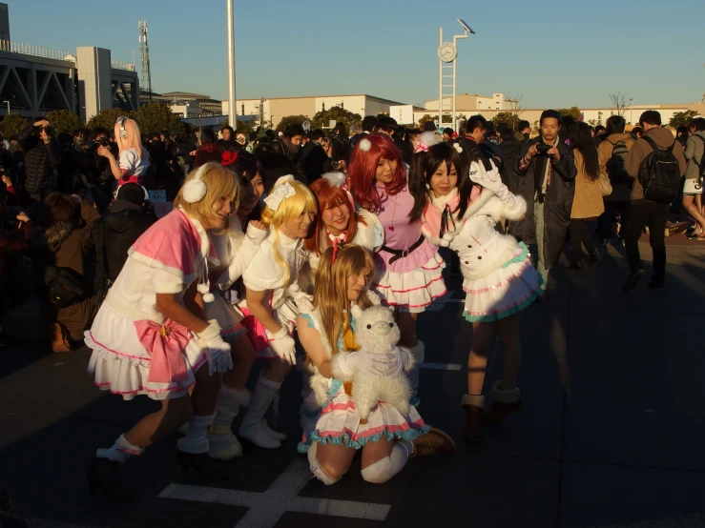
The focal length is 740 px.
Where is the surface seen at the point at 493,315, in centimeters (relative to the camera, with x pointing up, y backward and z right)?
(-30, -425, 81)

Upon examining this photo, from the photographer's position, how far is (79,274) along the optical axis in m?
6.45

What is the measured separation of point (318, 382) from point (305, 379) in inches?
5.9

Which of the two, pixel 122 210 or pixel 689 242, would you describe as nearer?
pixel 122 210

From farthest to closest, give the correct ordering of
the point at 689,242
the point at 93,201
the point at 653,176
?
the point at 689,242 → the point at 93,201 → the point at 653,176

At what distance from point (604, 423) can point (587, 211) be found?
14.7 feet

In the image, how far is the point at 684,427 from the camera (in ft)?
14.6

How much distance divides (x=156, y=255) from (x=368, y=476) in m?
1.54

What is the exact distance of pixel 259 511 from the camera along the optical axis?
3.54 m

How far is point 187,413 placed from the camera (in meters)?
3.64

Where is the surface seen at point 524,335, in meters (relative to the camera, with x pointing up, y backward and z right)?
(-0.63, -6.48, 1.51)

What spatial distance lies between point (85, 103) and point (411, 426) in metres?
77.5

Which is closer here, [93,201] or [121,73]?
[93,201]

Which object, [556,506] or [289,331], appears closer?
[556,506]

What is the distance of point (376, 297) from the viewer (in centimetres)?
404

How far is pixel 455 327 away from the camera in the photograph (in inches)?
271

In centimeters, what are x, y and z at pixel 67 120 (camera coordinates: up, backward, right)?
(815, -4175, -1618)

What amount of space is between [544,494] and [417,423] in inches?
28.5

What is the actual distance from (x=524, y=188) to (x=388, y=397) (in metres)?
4.07

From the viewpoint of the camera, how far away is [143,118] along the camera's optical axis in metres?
47.8

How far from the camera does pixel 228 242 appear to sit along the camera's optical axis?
13.1 ft

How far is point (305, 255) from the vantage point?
4.18 meters

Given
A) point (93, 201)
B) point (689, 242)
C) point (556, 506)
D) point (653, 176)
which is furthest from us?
point (689, 242)
